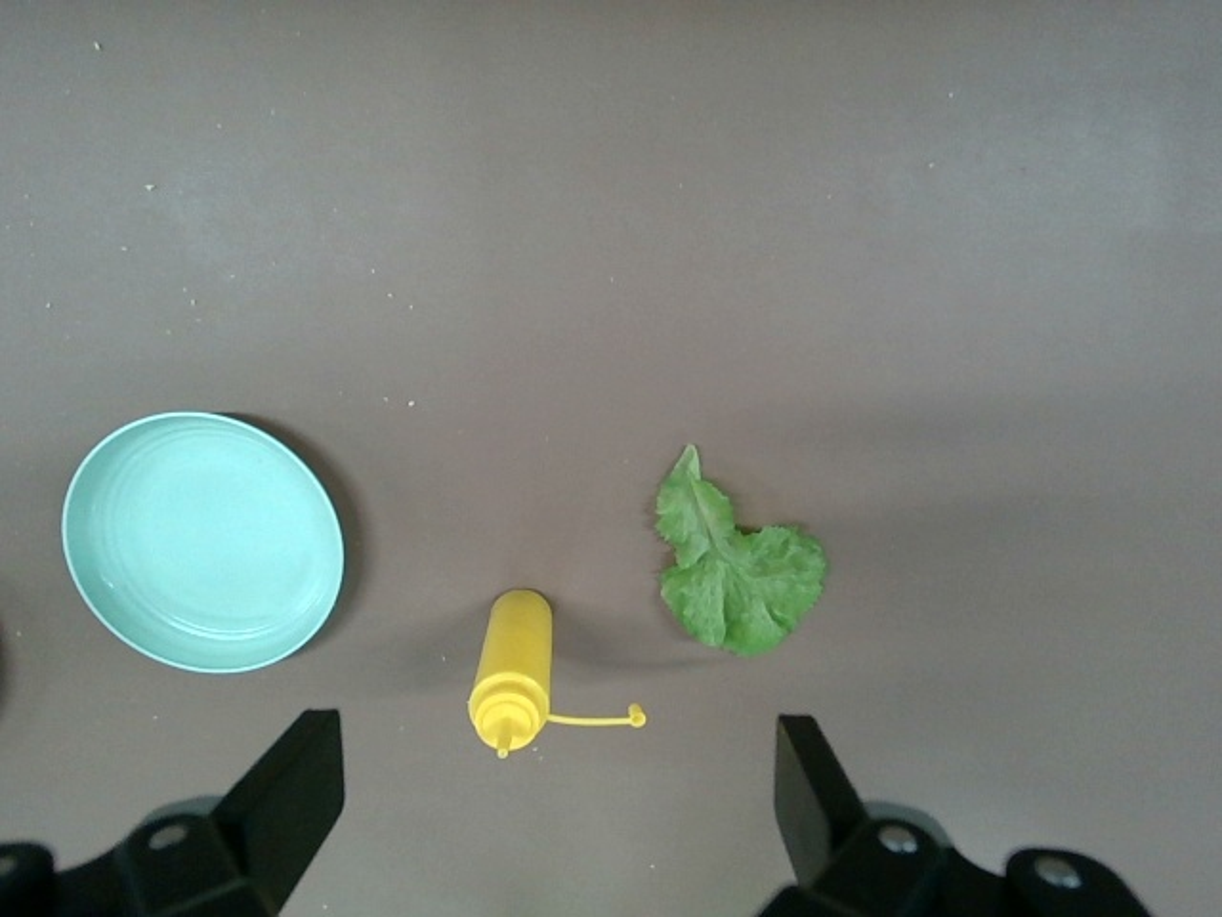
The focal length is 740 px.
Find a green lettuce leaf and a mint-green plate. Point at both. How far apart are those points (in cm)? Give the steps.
Green lettuce leaf: pixel (739, 591), depth ~ 56.1 cm
Mint-green plate: pixel (201, 533), depth ~ 54.8 cm
Difference in the image plane ~ 40.6 cm
Depth difference = 56.1 - 54.8 = 1.3 cm
Total distance = sqrt(difference in the image plane**2 + depth difference**2) = sqrt(40.6**2 + 1.3**2) = 40.6 cm
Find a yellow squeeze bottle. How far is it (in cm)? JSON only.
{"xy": [510, 696], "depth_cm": 43.2}
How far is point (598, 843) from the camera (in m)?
0.62
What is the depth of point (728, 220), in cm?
51.0
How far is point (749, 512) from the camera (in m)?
0.56
